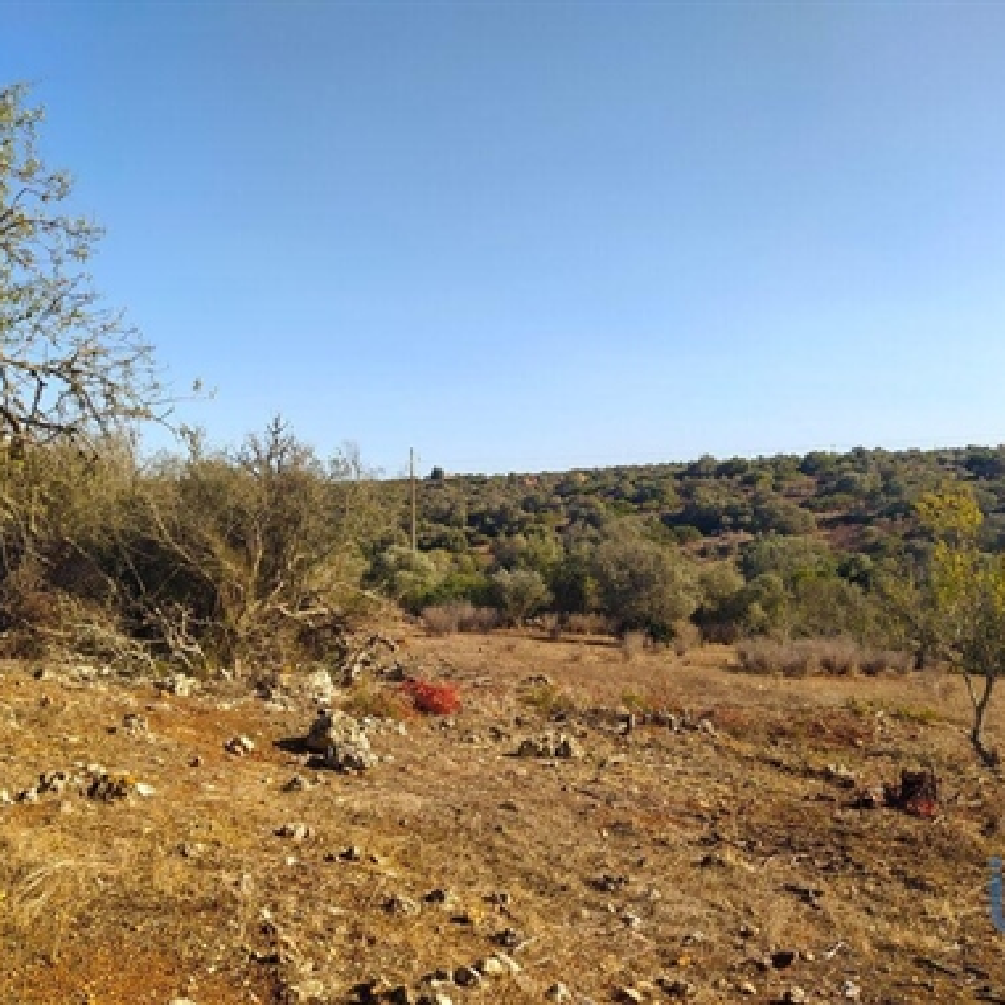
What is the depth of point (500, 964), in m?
4.051
